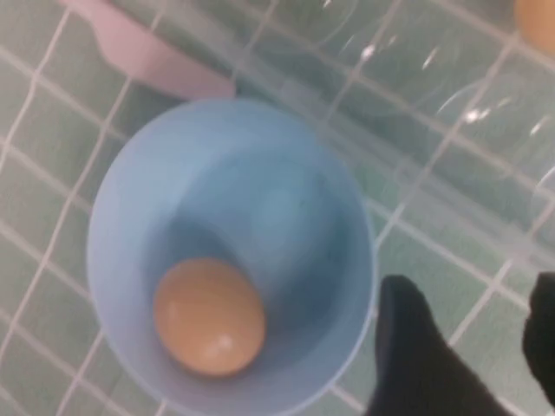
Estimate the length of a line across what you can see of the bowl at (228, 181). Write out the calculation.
True span ~ 12.1 cm
Edges: (88, 263), (371, 253)
Span in pixels = sqrt((371 - 88)**2 + (263 - 253)**2) = 283 px
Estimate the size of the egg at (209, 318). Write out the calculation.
True span ~ 4.9 cm
Edges: (209, 258), (209, 375)
Span in pixels = 375 - 258 = 117 px
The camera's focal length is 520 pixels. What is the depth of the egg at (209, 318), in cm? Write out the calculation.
Distance from the camera = focal length * true span / span in pixels = 520 * 4.9 / 117 = 21.8 cm
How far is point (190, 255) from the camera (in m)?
0.261
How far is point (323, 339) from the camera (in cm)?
23.1
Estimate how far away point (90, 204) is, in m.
0.283
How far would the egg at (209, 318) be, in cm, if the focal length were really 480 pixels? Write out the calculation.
Distance from the camera = focal length * true span / span in pixels = 480 * 4.9 / 117 = 20.1 cm
